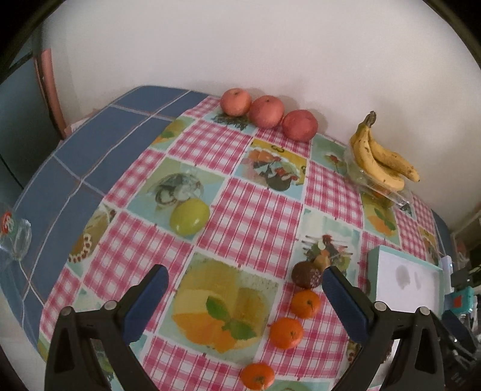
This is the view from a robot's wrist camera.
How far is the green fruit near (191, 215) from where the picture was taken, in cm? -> 20.3
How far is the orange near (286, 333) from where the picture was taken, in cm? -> 15.4
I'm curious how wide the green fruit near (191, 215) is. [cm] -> 4.9
